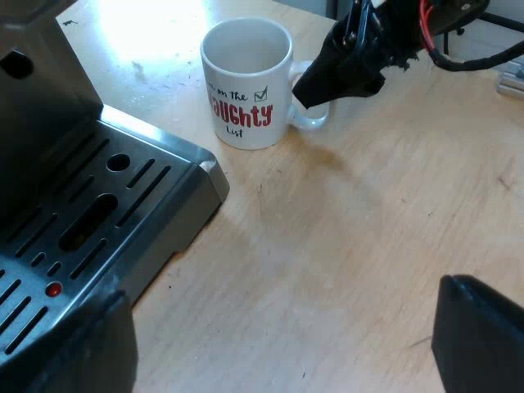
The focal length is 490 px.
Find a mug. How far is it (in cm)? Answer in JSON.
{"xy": [246, 83], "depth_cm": 41.4}
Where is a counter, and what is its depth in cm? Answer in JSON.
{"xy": [344, 230], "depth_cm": 43.3}
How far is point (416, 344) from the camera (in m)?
0.374
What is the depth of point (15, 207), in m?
0.385
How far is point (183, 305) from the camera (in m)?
0.396
